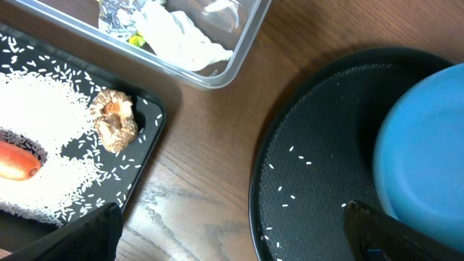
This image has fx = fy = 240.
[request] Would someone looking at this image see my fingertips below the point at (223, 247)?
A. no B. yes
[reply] A
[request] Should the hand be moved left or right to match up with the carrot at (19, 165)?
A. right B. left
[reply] B
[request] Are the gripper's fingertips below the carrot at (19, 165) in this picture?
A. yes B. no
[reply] A
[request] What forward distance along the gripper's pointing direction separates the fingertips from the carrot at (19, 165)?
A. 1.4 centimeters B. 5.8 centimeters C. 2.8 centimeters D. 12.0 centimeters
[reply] D
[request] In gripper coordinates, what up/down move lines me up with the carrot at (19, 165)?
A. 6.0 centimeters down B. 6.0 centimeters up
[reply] A
